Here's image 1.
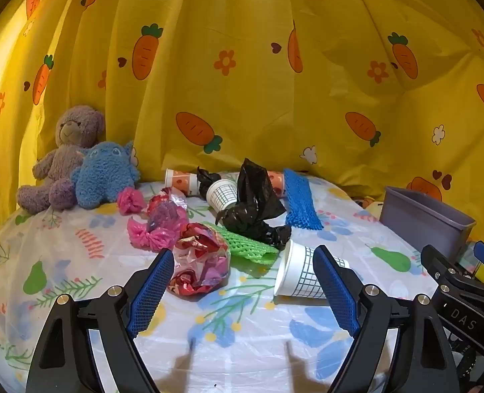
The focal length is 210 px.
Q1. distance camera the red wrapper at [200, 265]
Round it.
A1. Seen from the camera, the red wrapper at [200, 265] lies at a depth of 22 cm.

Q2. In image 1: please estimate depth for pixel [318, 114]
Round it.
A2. Relative to the camera, pixel [318, 114] sits at a depth of 56 cm.

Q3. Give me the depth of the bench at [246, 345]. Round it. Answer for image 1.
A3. The image puts the bench at [246, 345] at a depth of 16 cm.

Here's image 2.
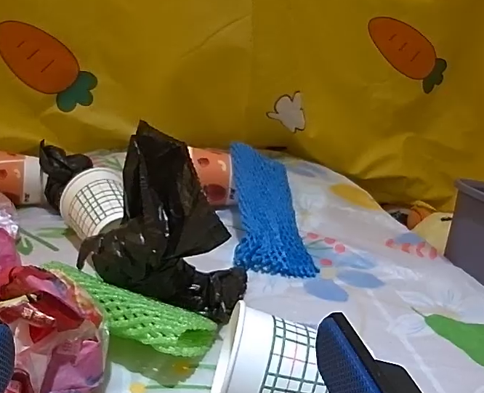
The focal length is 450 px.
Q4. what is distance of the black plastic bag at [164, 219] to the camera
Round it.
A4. The camera is separated from the black plastic bag at [164, 219] by 26 cm.

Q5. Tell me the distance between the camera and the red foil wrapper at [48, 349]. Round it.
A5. The distance from the camera to the red foil wrapper at [48, 349] is 20 cm.

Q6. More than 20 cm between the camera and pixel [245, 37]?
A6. Yes.

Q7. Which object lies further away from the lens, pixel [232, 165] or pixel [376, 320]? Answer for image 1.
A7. From the camera's viewpoint, the farther of pixel [232, 165] and pixel [376, 320] is pixel [232, 165].

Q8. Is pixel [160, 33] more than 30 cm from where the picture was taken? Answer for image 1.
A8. Yes.

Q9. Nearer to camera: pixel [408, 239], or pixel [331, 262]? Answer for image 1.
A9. The nearer to the camera, of pixel [408, 239] and pixel [331, 262], is pixel [331, 262].

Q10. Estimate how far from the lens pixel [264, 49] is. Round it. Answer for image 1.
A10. Pixel [264, 49] lies at roughly 43 cm from the camera.

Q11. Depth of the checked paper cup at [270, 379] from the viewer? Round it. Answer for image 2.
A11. In camera coordinates, the checked paper cup at [270, 379] has a depth of 20 cm.

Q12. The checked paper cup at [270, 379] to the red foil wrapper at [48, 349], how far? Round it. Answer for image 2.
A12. The checked paper cup at [270, 379] and the red foil wrapper at [48, 349] sit about 11 cm from each other.

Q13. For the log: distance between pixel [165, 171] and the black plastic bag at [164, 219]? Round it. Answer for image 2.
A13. The segment joining pixel [165, 171] and the black plastic bag at [164, 219] has a length of 3 cm.

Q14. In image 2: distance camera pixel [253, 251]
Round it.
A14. The z-distance from the camera to pixel [253, 251] is 39 cm.

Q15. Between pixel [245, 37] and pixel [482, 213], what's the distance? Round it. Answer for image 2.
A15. From pixel [245, 37] to pixel [482, 213] it is 34 cm.

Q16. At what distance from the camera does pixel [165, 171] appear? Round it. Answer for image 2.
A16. The distance from the camera to pixel [165, 171] is 27 cm.

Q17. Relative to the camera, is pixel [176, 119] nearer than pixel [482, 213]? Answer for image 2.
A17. No.

